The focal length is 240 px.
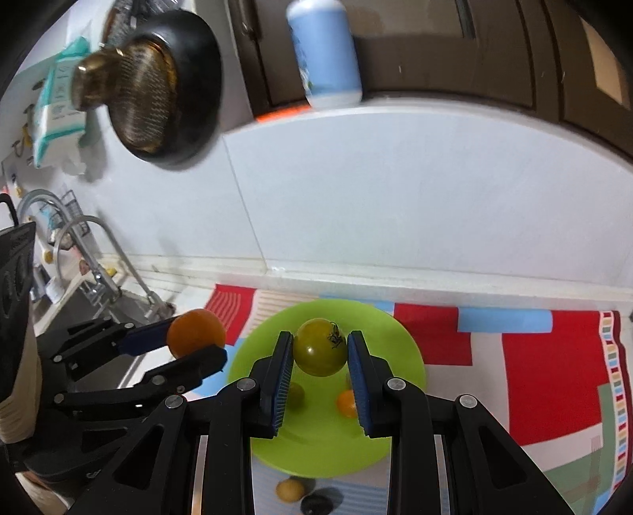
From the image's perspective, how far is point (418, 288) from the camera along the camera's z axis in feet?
0.917

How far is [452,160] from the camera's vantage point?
0.605ft

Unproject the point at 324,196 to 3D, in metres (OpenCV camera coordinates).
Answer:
(0.005, -0.081, 0.253)

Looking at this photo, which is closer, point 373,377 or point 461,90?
point 373,377

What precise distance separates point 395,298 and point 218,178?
0.890ft

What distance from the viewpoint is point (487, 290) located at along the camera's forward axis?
251 millimetres

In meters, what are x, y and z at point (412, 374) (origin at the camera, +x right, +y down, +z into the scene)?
(0.095, 0.105, 0.222)

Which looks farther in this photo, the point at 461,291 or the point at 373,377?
the point at 461,291

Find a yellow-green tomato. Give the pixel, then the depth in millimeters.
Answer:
(321, 348), 111 millimeters

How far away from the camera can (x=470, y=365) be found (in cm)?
22.7

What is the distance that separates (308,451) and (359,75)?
363 mm

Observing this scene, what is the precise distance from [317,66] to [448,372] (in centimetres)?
34.0

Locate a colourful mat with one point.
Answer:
[554, 357]

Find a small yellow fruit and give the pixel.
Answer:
(291, 489)

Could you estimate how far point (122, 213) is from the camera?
1.268 ft

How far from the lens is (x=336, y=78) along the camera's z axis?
17.2 centimetres

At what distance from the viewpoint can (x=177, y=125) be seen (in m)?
0.192

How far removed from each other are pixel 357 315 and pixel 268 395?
9.03 inches

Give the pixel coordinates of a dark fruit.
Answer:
(317, 505)

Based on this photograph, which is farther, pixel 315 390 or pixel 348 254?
pixel 348 254

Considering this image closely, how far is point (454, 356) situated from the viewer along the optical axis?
0.791 ft
